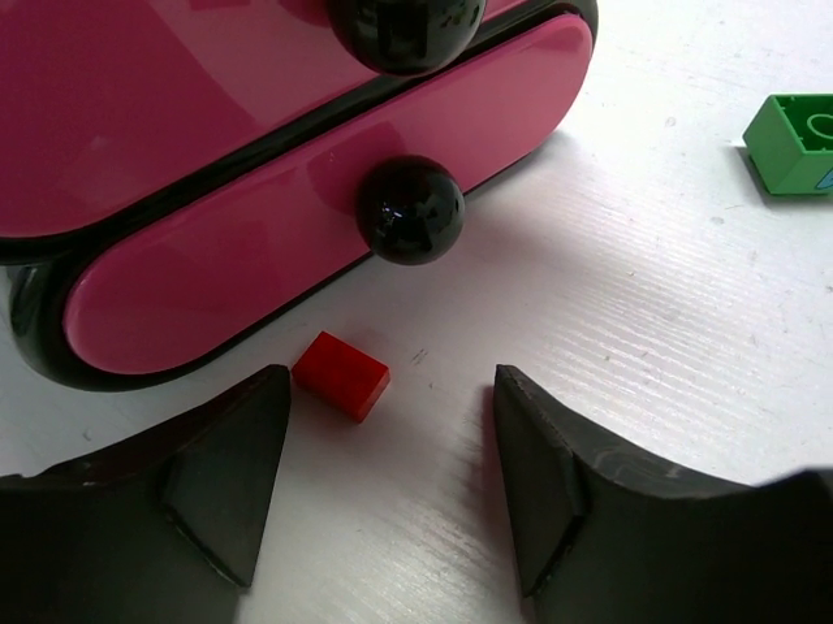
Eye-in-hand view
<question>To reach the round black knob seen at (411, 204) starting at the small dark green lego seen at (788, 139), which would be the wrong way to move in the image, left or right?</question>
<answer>right</answer>
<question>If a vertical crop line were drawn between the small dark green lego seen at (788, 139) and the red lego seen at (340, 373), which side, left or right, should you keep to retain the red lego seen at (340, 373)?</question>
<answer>left</answer>
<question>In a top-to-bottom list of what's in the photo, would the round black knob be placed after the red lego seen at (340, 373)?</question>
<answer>no</answer>
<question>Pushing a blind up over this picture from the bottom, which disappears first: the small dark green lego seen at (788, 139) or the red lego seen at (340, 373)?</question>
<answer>the red lego</answer>
